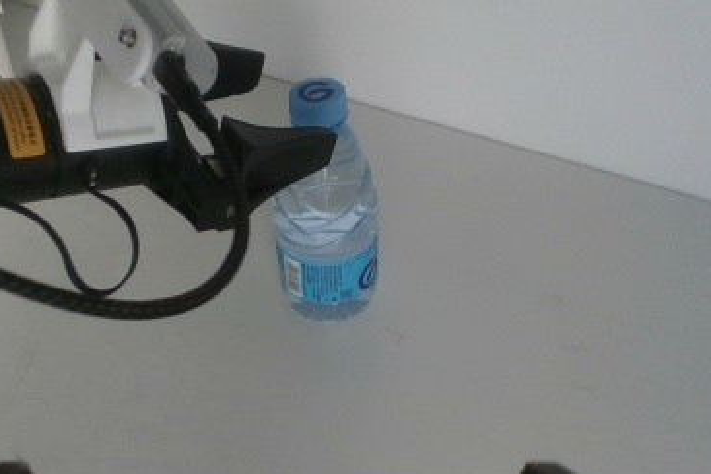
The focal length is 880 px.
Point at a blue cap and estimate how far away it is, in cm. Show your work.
Location: (317, 94)
Edge pixels: (290, 102), (346, 102)
Size in pixels = 346 - 290 = 56 px
Physical size ≈ 3.1 cm
Distance from the camera = focal length · physical size / size in pixels = 880 · 3.1 / 56 = 48.7 cm
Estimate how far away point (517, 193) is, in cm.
65.2
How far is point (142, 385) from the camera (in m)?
0.573
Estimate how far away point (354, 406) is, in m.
0.544
